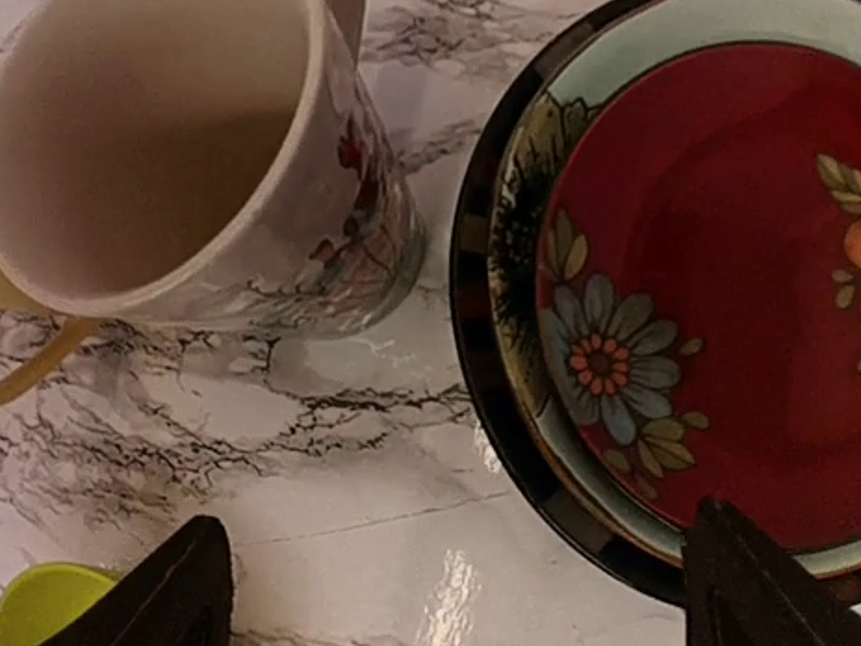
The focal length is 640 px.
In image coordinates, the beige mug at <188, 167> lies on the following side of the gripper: left.
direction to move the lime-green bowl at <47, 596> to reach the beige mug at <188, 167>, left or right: right
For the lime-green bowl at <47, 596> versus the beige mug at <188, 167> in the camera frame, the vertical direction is down.
